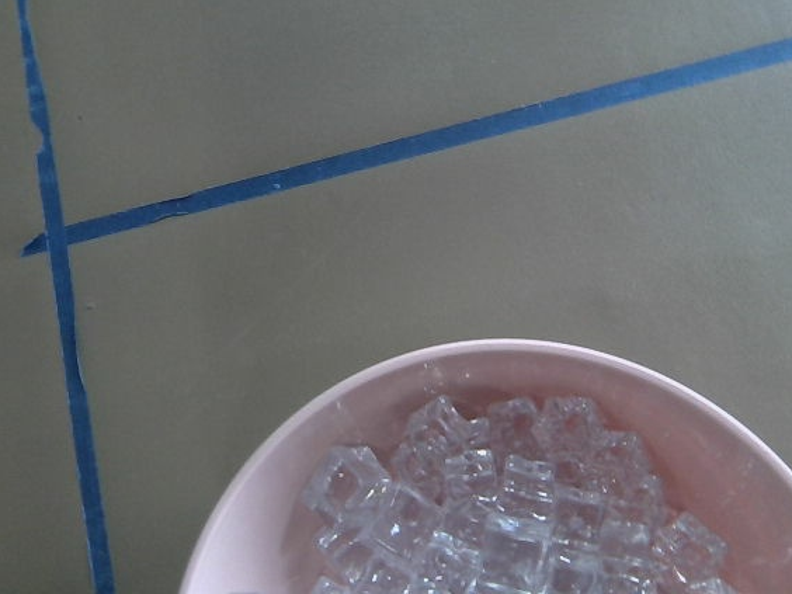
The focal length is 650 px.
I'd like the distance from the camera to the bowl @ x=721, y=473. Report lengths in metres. 0.206 m
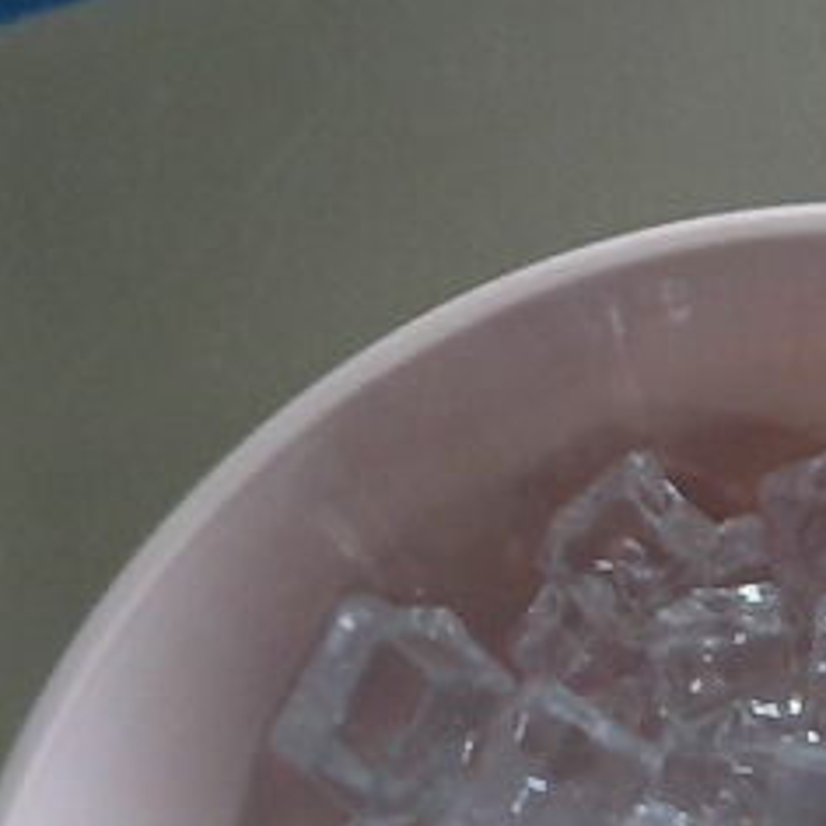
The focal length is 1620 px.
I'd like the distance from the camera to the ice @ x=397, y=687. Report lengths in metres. 0.227 m
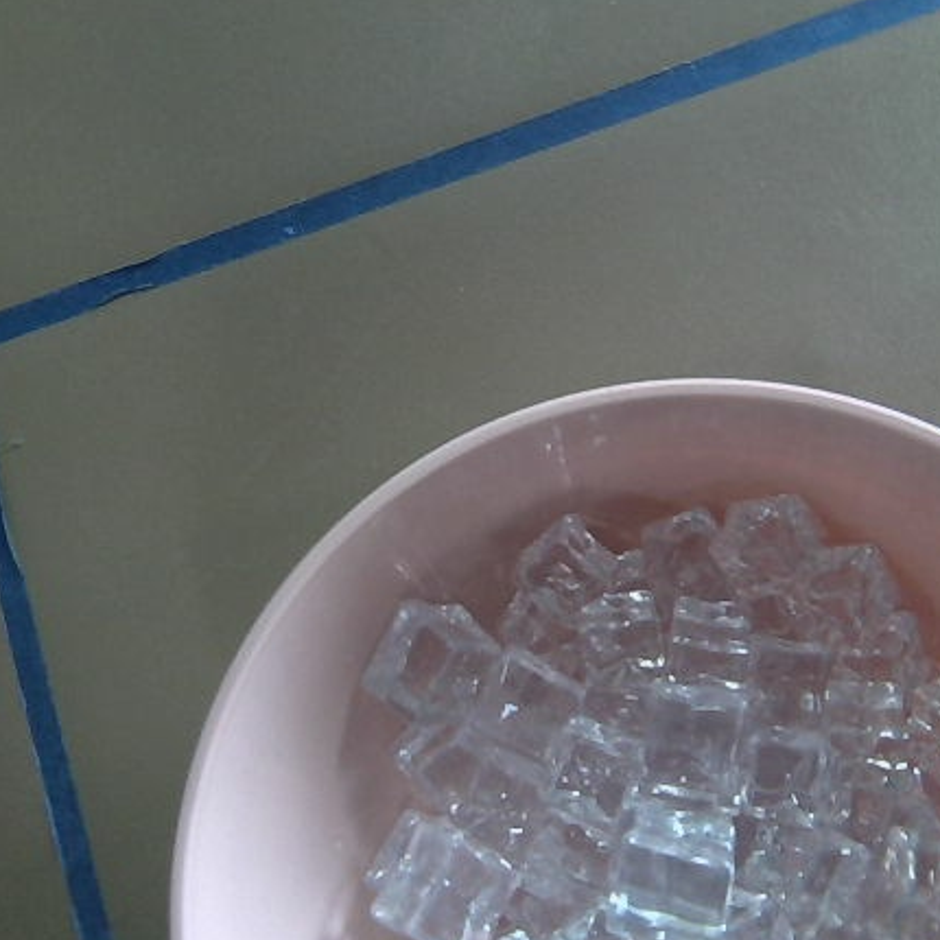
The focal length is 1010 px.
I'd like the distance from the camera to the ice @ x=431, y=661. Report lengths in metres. 0.248 m
